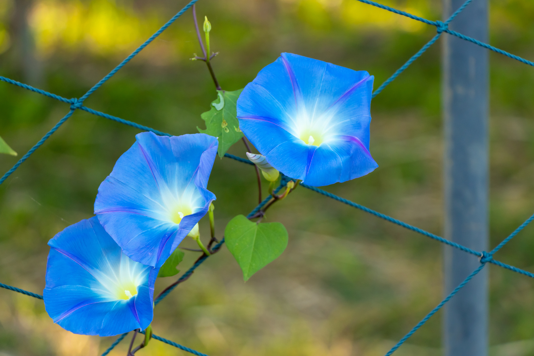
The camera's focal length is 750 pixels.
Question: Range to the green stem located at <212, 220> (cm)?
Answer: 45.2

Question: The blue morning glory flower located at <309, 119> — how wide is it in reality (cm)?
Answer: 8.8

Question: distance from camera to the green leaf located at <223, 120> (cm)?
Answer: 46.1

Question: Calculate the distance from the blue morning glory flower located at <309, 119> to the green leaf located at <223, 120>. In cm, please.
Answer: 5.4

Question: What does the green stem located at <212, 220> measure across (cm)?
Answer: 0.3

